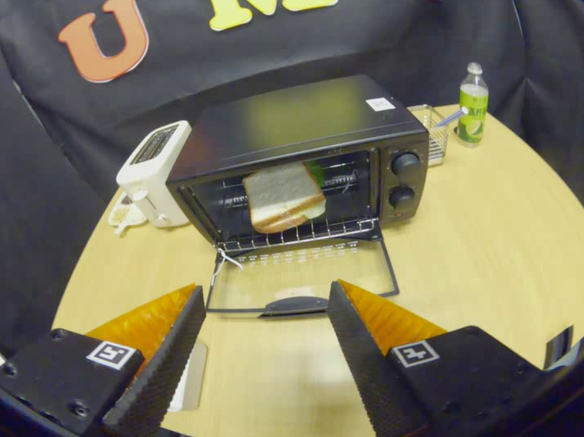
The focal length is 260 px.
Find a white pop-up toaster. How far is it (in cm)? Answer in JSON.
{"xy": [153, 173], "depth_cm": 42.0}
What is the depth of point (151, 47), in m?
0.577
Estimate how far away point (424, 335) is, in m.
0.076
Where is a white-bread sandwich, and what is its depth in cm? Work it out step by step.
Position in the image: (283, 197)
Opposite edges: (249, 206), (320, 188)
Span in pixels = sqrt((320 - 249)^2 + (206 - 188)^2) = 73 px
True span: about 10.4 cm
Distance from the camera = focal length * true span / span in pixels = 260 * 10.4 / 73 = 37.0 cm
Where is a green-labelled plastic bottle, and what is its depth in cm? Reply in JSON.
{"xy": [473, 105], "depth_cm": 37.8}
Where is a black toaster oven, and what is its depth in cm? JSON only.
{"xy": [302, 131], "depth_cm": 31.8}
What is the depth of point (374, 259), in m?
0.349
